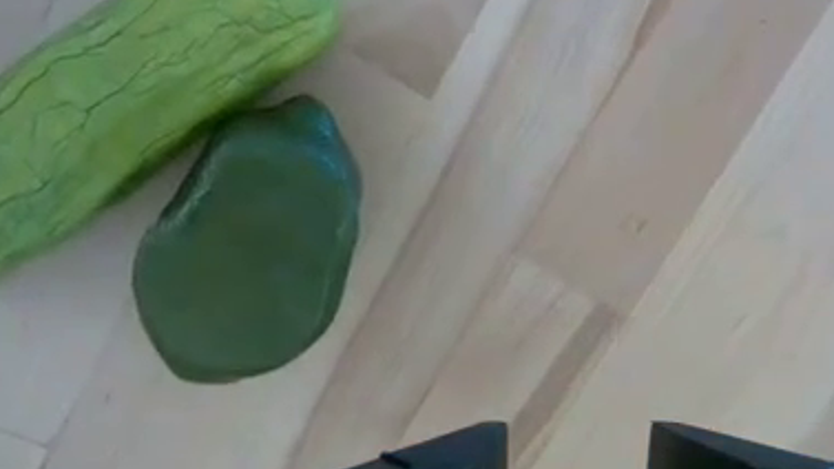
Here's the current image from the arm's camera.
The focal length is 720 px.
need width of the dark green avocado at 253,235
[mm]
46 millimeters
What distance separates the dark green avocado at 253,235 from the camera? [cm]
17.2 centimeters
